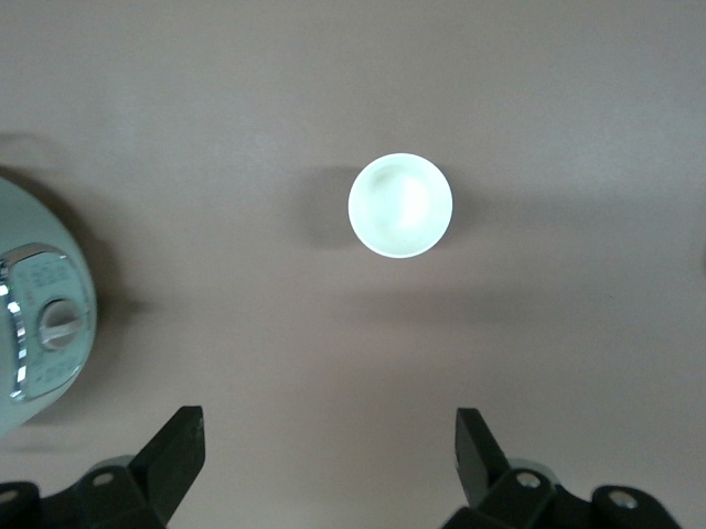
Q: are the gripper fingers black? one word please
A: yes
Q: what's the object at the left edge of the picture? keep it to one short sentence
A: it's a pale green appliance with a control knob, likely a rice cooker.
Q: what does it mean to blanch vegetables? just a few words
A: boil briefly, then chill in ice water
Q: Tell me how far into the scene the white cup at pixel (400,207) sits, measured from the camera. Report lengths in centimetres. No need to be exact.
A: 39
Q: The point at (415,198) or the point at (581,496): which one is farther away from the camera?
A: point at (581,496)
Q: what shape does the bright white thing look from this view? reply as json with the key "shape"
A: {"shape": "circle"}
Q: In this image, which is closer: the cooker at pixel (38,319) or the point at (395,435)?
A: cooker at pixel (38,319)
